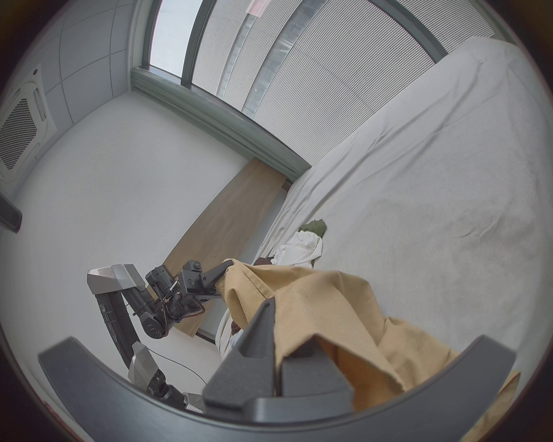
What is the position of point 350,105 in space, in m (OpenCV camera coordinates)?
(0.528, -0.823, 0.823)

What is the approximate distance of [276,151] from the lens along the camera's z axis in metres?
1.245

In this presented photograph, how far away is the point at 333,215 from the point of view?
1.649 ft

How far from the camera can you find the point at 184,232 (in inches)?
36.98

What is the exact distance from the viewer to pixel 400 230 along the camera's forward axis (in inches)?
9.59

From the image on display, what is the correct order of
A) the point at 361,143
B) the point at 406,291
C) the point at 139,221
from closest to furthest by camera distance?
the point at 406,291 < the point at 361,143 < the point at 139,221

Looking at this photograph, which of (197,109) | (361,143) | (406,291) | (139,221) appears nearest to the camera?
(406,291)

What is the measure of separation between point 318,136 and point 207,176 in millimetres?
989

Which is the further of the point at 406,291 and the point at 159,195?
the point at 159,195

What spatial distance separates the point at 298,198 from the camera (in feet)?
3.266

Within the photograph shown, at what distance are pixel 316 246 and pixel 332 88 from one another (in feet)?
3.605

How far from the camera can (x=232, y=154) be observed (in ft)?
4.578

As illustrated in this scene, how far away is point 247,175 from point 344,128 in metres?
0.889

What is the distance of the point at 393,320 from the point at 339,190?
0.489 metres

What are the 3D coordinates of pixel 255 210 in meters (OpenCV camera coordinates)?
(-0.161, -0.089, 1.183)

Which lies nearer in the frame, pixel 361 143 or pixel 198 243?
pixel 361 143

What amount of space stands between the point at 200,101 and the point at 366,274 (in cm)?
167.7

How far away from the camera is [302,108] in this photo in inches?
39.18

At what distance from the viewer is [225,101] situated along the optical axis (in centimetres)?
118.1

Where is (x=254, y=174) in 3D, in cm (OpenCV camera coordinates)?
(-19.7, -42.8, 131.7)

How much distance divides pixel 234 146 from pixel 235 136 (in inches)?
5.60

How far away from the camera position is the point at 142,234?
2.598 ft

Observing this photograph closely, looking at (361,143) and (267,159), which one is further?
(267,159)
